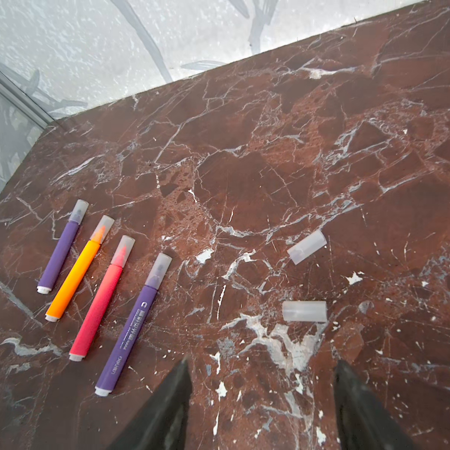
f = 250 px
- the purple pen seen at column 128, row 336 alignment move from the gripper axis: 13.2 cm left and 11.7 cm down
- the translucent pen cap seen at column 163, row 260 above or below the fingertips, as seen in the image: above
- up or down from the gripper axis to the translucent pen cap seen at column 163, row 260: down
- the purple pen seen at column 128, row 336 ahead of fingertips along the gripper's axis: 11.7 cm
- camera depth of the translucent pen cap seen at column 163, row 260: 28.8 cm
